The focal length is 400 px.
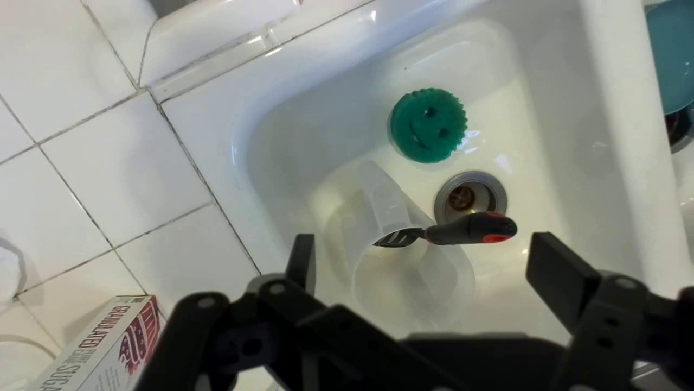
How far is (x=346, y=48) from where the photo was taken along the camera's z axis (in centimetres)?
33.8

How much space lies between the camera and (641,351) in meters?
0.110

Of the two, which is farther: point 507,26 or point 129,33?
point 507,26

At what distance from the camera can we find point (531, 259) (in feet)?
0.522

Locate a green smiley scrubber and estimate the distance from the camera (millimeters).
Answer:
[429,126], 521 millimeters

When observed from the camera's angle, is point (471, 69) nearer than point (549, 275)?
No

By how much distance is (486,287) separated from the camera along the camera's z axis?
61.9cm

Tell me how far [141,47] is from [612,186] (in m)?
0.497

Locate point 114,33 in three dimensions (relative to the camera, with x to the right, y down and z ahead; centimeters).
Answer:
(-19.2, -13.4, 32.4)

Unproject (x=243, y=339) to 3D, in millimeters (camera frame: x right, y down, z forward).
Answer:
(-30, 40, 112)

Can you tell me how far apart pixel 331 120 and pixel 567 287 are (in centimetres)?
44.6

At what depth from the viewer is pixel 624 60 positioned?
1.256 feet

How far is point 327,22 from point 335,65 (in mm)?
35

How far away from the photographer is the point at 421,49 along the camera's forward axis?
1.666 ft

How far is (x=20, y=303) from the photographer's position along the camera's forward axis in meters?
0.395

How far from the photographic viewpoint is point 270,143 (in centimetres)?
49.5

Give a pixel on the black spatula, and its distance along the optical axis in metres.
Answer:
(467, 228), 0.294 metres

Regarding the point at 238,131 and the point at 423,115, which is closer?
the point at 238,131

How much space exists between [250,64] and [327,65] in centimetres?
6.5
